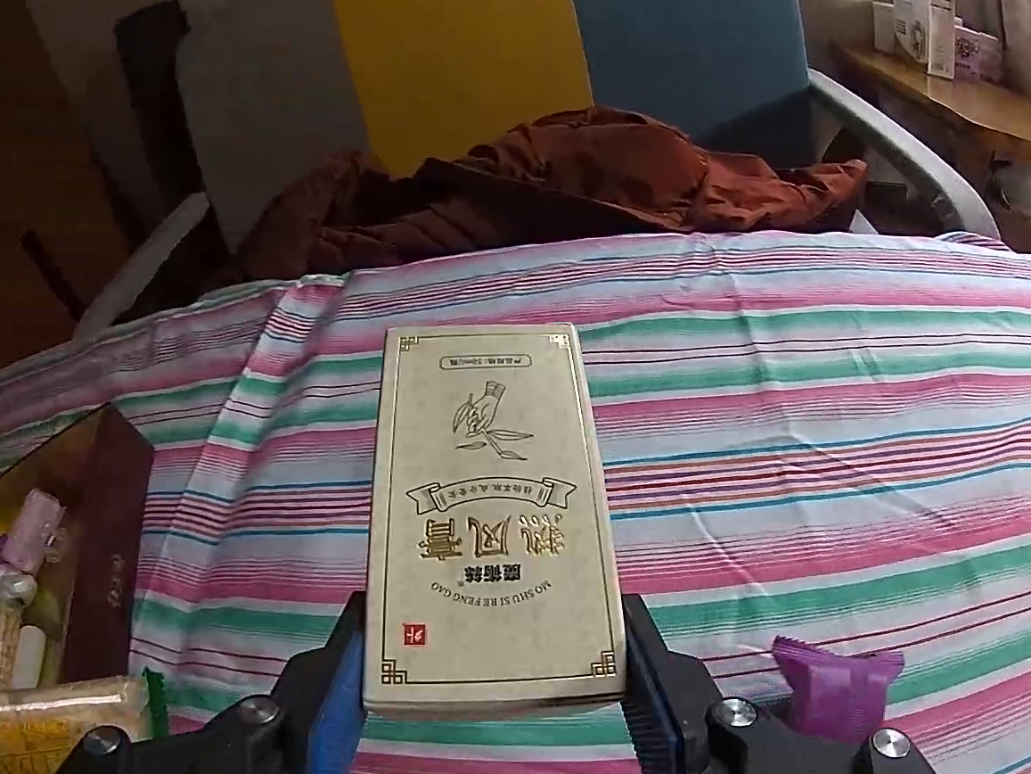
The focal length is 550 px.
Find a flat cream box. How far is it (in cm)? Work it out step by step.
Location: (493, 515)
Edge pixels: (370, 520), (608, 516)
Span in pixels = sqrt((608 - 370)^2 + (520 - 516)^2) = 238 px
Physical span: about 5.2 cm
Depth = focal length * physical span / span in pixels = 550 * 5.2 / 238 = 12.0 cm
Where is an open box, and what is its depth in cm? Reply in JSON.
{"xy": [110, 542], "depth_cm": 27.7}
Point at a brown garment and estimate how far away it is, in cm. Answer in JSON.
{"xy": [568, 185], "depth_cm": 46.8}
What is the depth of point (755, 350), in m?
0.297
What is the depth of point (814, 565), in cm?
21.4
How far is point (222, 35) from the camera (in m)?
0.704
